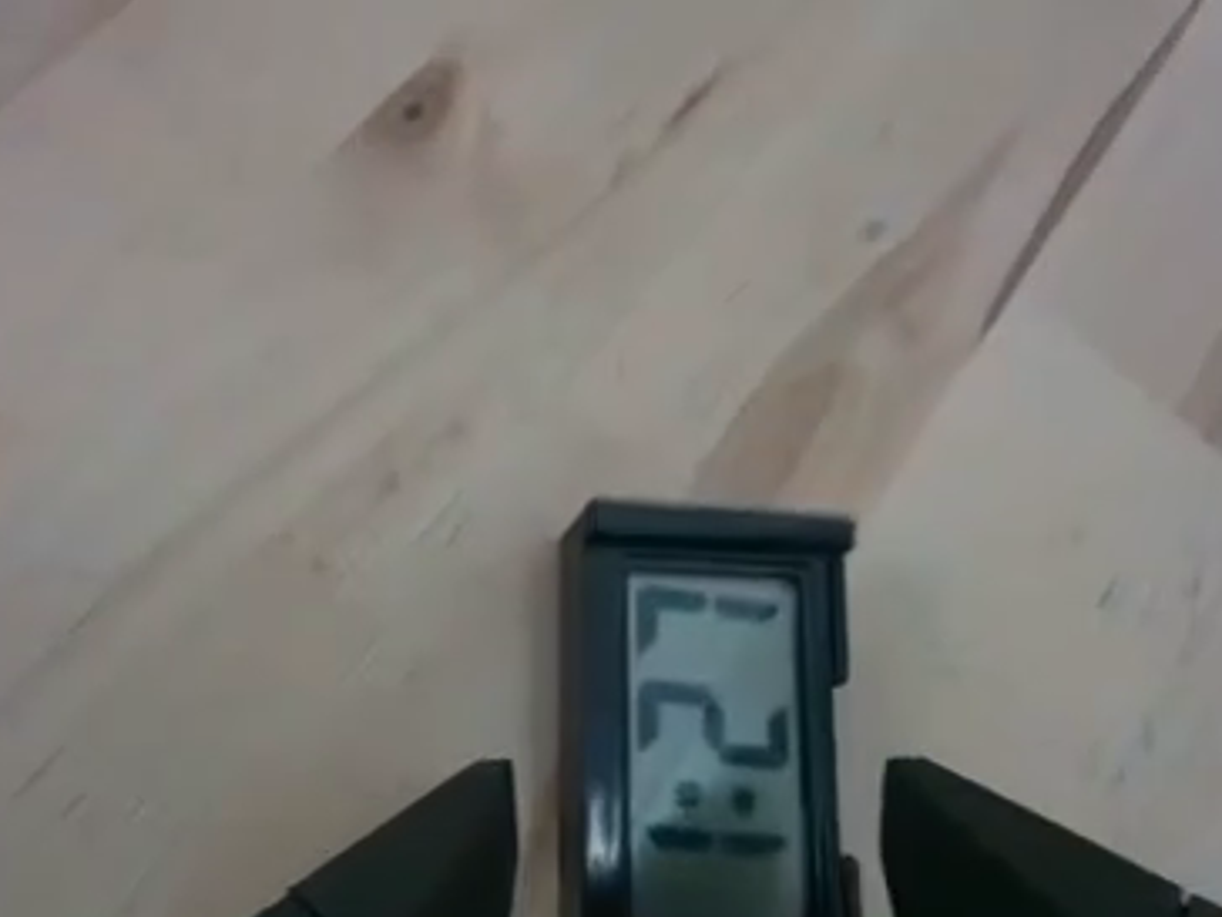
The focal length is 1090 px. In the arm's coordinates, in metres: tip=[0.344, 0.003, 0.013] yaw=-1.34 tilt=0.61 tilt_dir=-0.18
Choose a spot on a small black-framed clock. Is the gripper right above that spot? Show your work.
Small black-framed clock: at (720, 774)
Spot straight below the gripper: (652, 803)
Gap right in the image ≈ 0.008 m
Gap up in the image ≈ 0.003 m
Image right, in the arm's axes = (cos(yaw), sin(yaw)) = (cos(-1.34), sin(-1.34)) = (0.229, -0.973)
Image up, in the arm's axes = (-sin(yaw), cos(yaw)) = (0.973, 0.229)
Move = gap right × image right + gap up × image up = 0.008 × (0.229, -0.973) + 0.003 × (0.973, 0.229) = (0.005, -0.007) m
Goal = tip + move = (0.344, 0.003) + (0.005, -0.007) = (0.349, -0.004) m
Distance to move = √(0.005² + (-0.007)²) = 0.009 m
Lined up (within 0.02 m)? 0.009 < 0.02, so yes
